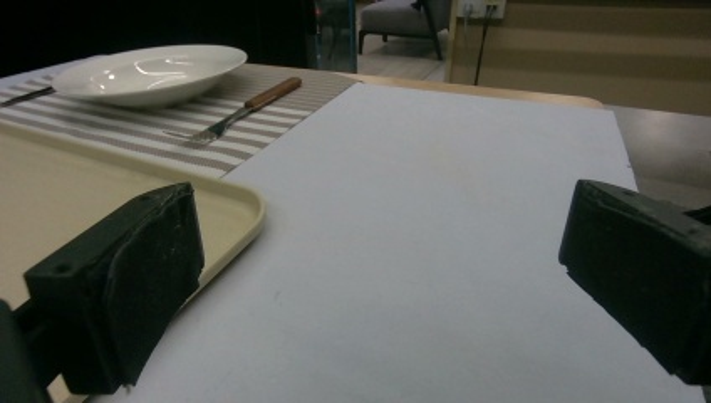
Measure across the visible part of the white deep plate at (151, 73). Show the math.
Actual size ≈ 18.9 cm
Opposite edges: (54, 88), (236, 68)
Apparent size = √((236 - 54)² + (88 - 68)²) = 183 px
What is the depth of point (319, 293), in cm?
18.8
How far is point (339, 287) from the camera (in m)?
0.190
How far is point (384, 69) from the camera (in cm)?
306.5
